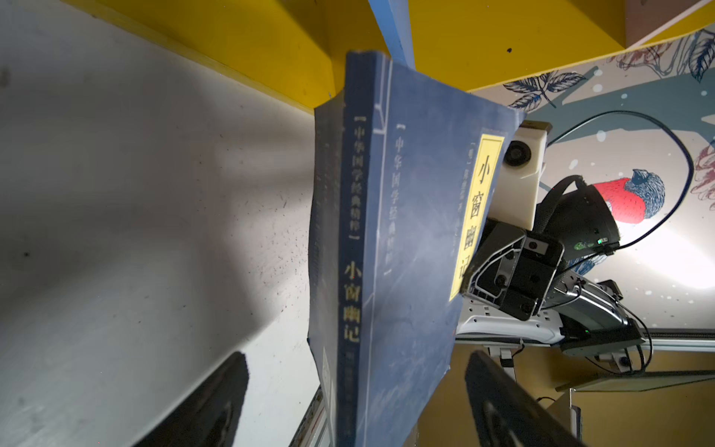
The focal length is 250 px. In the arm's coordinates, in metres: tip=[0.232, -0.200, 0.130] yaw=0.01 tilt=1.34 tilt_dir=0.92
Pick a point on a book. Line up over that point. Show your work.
Book: pixel (413, 140)
Where the gripper would land: (135, 356)
Error right in the picture ~ -0.035 m (as if seen from straight overhead; perspective puts the point's pixel right of the landing spot)
Error up in the picture ~ 0.060 m
Picture right, in the arm's axes = (cos(yaw), sin(yaw)) = (cos(0.01), sin(0.01)) = (1.000, 0.010)
Picture up, in the arm's axes = (-sin(yaw), cos(yaw)) = (-0.010, 1.000)
Move = error right * picture right + error up * picture up = -0.035 * (1.000, 0.010) + 0.060 * (-0.010, 1.000) = (-0.036, 0.060) m
New position = tip + move = (0.232, -0.200) + (-0.036, 0.060) = (0.196, -0.140) m
Length of the move = sqrt((-0.036)**2 + 0.060**2) = 0.070 m
Already lined up (within 0.02 m)? 0.070 >= 0.02, so no
